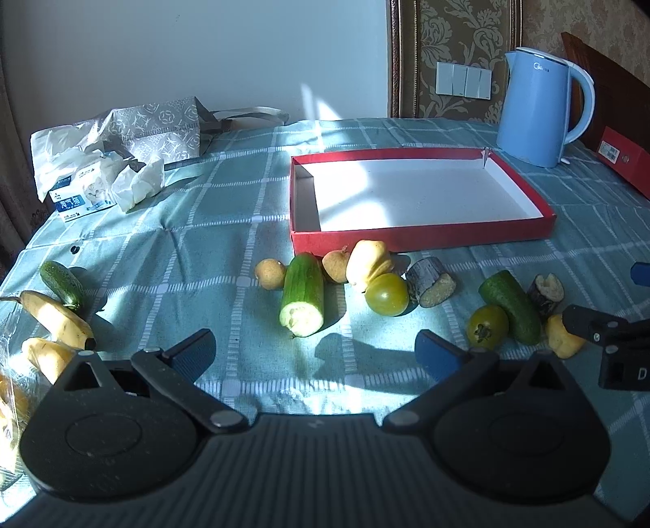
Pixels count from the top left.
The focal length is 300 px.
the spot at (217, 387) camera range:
20 centimetres
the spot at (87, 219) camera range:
40 centimetres
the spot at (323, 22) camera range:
59 centimetres
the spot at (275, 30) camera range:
60 centimetres
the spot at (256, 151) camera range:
51 centimetres
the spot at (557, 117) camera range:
39 centimetres
